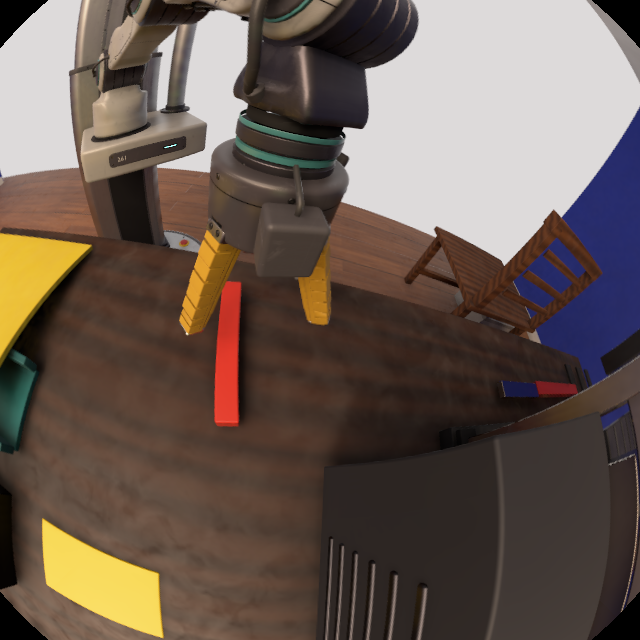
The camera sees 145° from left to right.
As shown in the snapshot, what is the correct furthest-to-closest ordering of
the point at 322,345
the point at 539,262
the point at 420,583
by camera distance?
the point at 539,262 > the point at 322,345 > the point at 420,583

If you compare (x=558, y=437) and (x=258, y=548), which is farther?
(x=258, y=548)

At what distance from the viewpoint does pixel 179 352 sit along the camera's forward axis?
23.7 centimetres

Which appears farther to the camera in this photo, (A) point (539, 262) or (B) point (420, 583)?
(A) point (539, 262)

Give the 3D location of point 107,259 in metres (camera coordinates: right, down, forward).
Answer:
(-0.300, -0.086, 0.262)

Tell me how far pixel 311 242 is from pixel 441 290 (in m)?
1.87

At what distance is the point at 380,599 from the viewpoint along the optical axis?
6.8 centimetres

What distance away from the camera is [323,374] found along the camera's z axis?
27.6cm

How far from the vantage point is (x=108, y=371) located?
0.20m

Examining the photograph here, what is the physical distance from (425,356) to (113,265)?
0.46m

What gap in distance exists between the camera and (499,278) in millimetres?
848

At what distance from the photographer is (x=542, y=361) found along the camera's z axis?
1.481 feet

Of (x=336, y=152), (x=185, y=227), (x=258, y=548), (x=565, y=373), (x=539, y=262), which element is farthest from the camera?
(x=539, y=262)

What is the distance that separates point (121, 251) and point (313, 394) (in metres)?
0.33

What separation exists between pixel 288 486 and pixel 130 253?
355 mm

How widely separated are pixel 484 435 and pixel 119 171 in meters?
0.77

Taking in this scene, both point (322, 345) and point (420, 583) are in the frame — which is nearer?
point (420, 583)

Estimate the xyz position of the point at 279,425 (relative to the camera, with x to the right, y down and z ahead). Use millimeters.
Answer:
(-40, 103, 231)

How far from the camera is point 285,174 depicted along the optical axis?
4.48 inches

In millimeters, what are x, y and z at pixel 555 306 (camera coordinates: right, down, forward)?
(1261, -72, 938)

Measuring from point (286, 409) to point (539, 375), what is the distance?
0.57 meters

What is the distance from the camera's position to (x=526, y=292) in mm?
2078

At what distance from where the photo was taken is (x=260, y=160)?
4.30 inches
